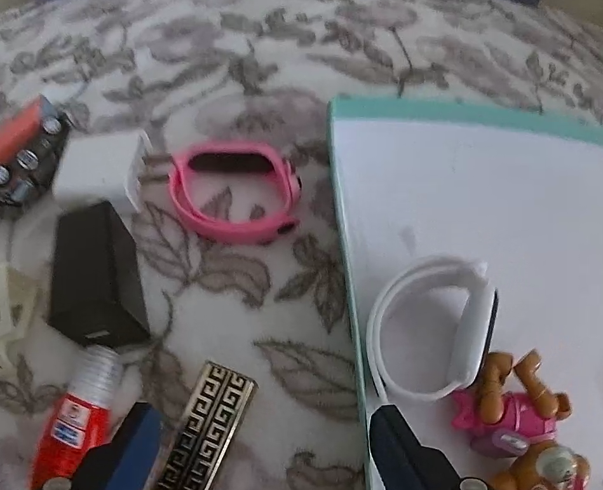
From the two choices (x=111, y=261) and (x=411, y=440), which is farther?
(x=111, y=261)

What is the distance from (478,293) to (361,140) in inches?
4.09

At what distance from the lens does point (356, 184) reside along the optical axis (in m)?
0.19

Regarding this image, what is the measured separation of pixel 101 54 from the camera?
0.829 ft

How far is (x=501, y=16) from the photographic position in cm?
30.5

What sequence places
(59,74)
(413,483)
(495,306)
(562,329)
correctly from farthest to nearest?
(59,74)
(562,329)
(495,306)
(413,483)

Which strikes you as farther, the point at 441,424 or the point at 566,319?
the point at 566,319

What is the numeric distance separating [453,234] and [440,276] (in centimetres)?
4.3

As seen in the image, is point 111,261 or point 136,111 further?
point 136,111

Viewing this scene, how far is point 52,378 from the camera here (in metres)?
0.14

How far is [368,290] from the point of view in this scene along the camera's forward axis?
0.537 feet

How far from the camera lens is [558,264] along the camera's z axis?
0.571ft

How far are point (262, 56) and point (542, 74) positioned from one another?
0.745ft

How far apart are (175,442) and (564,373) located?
176 mm

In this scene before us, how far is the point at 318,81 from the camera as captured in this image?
22.9 cm

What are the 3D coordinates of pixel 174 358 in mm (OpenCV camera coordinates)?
(-52, 46, 149)

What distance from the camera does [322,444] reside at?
13.6 cm

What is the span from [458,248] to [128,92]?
0.22 m

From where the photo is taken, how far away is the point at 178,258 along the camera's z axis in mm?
171

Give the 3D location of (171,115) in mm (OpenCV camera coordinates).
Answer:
(-74, -78, 214)

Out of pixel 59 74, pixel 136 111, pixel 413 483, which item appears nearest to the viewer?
pixel 413 483

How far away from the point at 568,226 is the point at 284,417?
0.604 feet

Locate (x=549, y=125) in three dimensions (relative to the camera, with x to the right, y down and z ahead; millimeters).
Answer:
(148, -76, 191)
